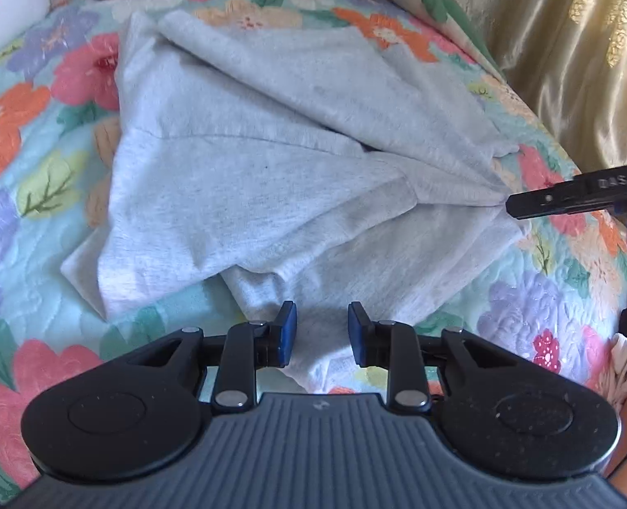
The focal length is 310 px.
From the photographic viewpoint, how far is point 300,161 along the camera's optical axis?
180mm

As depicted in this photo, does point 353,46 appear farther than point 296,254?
Yes

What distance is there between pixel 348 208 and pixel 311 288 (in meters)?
0.051

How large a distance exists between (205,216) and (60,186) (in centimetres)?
13.7

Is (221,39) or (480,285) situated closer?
(221,39)

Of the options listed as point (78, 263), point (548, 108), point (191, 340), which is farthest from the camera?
point (548, 108)

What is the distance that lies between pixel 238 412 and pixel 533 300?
0.277 meters

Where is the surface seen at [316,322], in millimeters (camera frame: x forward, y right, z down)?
(157, 2, 35)

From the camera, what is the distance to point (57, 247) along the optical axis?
15.1 centimetres

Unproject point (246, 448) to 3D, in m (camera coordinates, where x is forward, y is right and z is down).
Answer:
(0.050, -0.013, 0.037)

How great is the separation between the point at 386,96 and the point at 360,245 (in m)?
0.195

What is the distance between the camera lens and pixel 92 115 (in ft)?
0.659

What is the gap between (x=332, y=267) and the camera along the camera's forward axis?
172mm

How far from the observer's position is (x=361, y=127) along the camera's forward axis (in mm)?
221

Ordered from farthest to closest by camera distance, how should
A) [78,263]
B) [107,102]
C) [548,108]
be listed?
[548,108]
[107,102]
[78,263]

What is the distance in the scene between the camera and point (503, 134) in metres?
0.360

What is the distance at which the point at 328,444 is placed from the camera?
0.168ft

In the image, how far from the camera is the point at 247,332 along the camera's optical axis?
0.095m

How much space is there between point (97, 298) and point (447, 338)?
17.0 centimetres

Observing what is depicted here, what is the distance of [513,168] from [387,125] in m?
0.208

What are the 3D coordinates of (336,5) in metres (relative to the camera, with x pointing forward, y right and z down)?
(0.393, 0.037, -0.420)

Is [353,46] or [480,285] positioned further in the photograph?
[353,46]

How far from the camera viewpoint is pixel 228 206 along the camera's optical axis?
0.524ft
